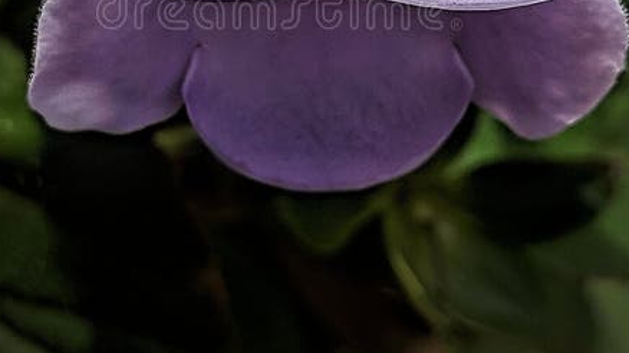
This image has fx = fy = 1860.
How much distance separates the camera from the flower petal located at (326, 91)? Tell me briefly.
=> 11.7 cm or so.
